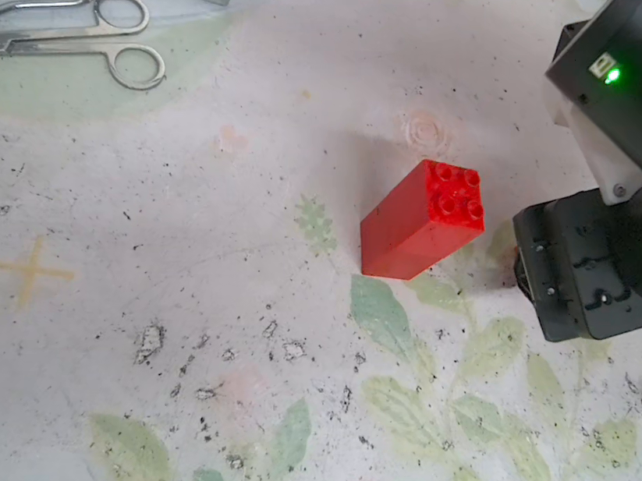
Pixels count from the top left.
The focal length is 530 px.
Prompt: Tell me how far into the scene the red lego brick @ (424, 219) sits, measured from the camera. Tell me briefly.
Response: In this image, the depth of the red lego brick @ (424, 219) is roughly 24.6 cm.

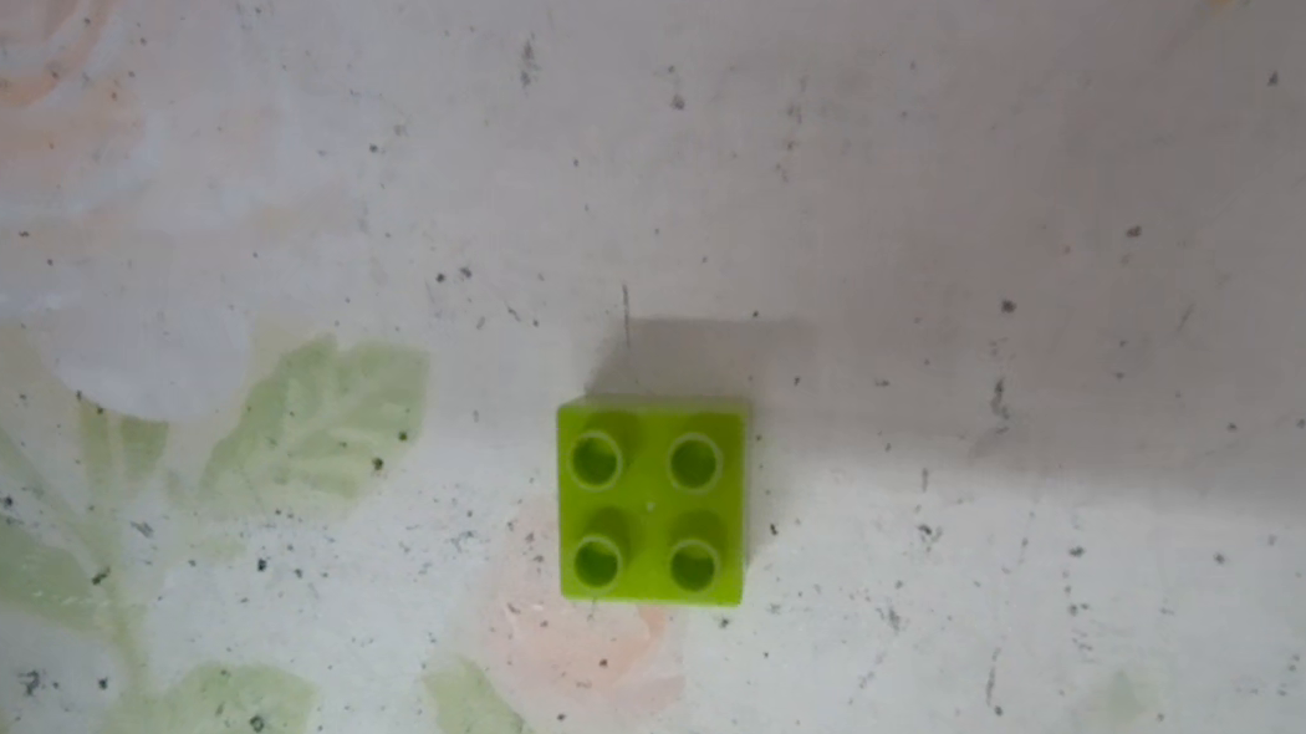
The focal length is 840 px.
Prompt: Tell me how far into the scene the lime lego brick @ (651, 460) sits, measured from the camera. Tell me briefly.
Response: In this image, the depth of the lime lego brick @ (651, 460) is roughly 13.8 cm.

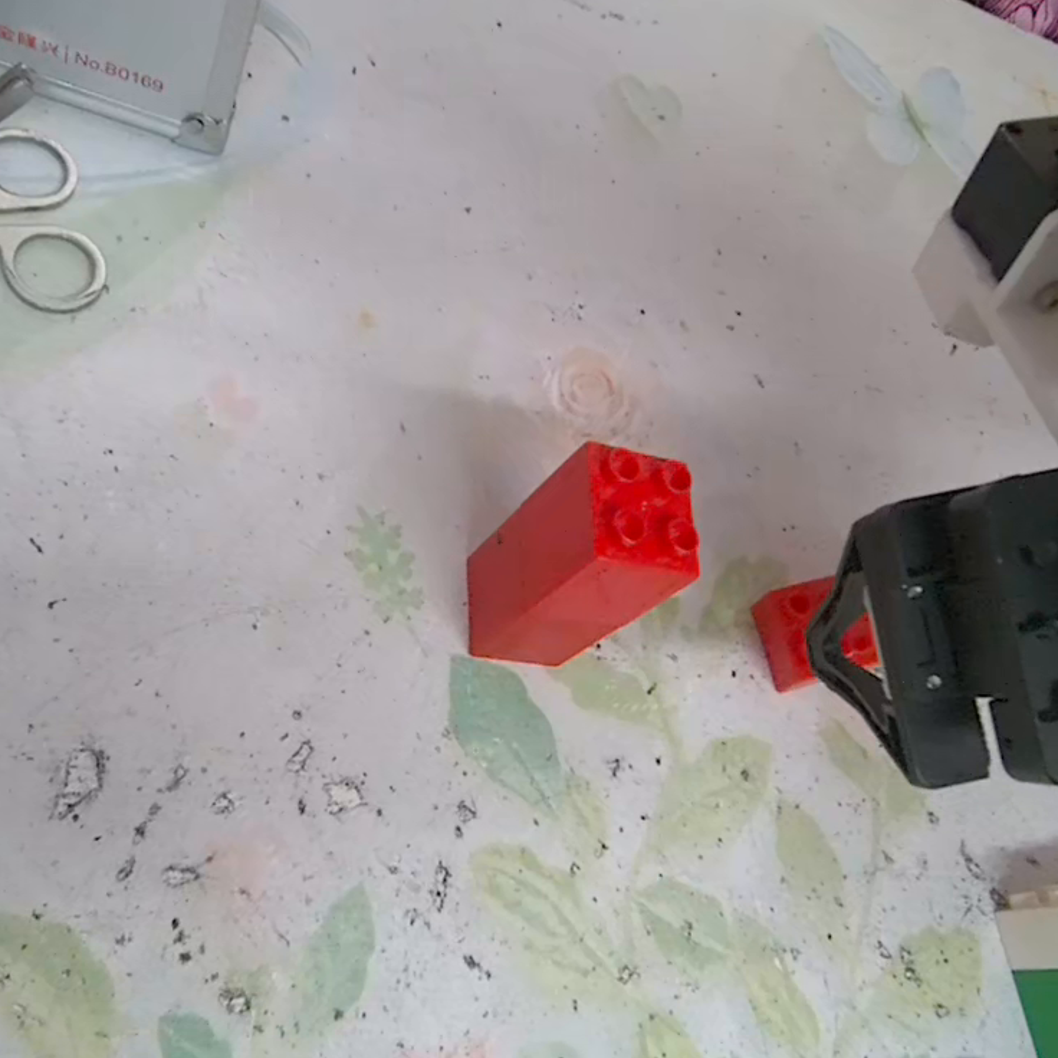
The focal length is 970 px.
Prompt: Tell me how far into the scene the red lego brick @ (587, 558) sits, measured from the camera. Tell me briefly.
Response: In this image, the depth of the red lego brick @ (587, 558) is roughly 24.3 cm.

